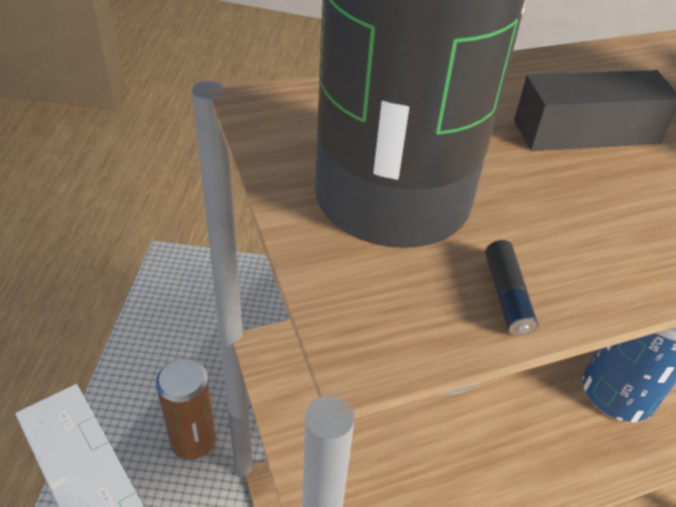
[INFO] camera depth of the battery at (511,288): 32.7 cm
[INFO] sensor-to-point (586,165) distance: 41.6 cm
[INFO] distance from camera to the can at (186,408): 74.1 cm
